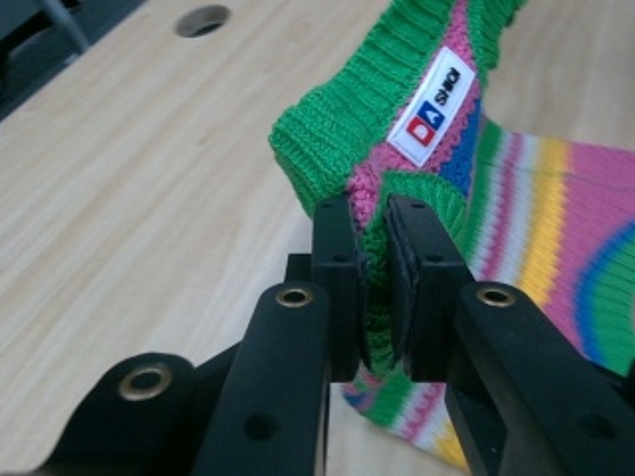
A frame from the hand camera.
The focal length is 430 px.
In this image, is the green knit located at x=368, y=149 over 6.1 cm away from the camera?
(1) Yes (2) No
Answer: (1)
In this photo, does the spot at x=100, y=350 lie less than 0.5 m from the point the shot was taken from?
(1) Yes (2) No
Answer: (1)
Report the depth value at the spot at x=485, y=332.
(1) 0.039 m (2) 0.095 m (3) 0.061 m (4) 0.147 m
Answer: (3)
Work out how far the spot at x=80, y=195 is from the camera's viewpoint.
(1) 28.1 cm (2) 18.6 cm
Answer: (1)
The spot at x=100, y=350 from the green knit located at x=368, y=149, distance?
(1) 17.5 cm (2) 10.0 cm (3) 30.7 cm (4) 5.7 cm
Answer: (1)
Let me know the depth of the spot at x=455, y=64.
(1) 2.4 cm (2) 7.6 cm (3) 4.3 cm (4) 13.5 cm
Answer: (4)
